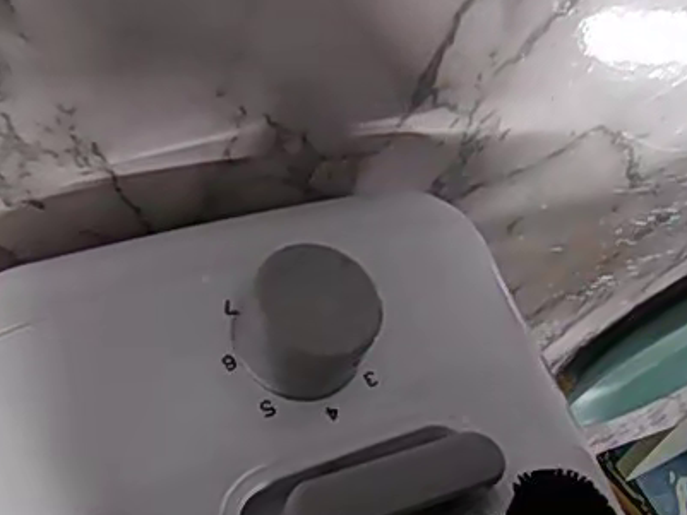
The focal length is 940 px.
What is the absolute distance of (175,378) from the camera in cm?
17.0

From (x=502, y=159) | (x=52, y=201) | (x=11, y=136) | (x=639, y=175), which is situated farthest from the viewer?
(x=639, y=175)

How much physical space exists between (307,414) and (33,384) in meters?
0.048

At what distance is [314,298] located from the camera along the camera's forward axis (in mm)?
167

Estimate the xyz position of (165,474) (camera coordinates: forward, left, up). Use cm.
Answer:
(16.2, 3.0, -3.8)

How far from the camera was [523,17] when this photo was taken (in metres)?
0.207

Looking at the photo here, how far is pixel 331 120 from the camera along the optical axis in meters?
0.208

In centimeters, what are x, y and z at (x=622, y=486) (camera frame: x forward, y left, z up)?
(121.6, -37.5, -30.8)

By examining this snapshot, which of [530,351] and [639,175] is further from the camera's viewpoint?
[639,175]

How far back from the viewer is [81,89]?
0.169 meters

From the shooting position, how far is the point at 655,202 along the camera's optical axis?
0.341 m

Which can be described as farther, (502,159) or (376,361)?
(502,159)

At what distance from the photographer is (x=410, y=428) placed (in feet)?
0.587

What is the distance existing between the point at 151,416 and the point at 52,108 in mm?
57

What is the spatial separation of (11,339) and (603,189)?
0.207 m

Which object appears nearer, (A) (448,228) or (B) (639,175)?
(A) (448,228)

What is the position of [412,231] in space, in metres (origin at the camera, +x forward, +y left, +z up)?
(0.206, -0.015, 0.005)

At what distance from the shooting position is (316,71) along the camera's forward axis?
7.55 inches

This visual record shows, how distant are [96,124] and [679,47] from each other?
0.511 feet

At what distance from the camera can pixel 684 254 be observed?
1.367 feet

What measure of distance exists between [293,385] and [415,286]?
0.132 ft

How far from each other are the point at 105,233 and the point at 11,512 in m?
0.070

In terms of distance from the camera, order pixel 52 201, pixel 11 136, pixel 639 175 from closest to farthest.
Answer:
1. pixel 11 136
2. pixel 52 201
3. pixel 639 175
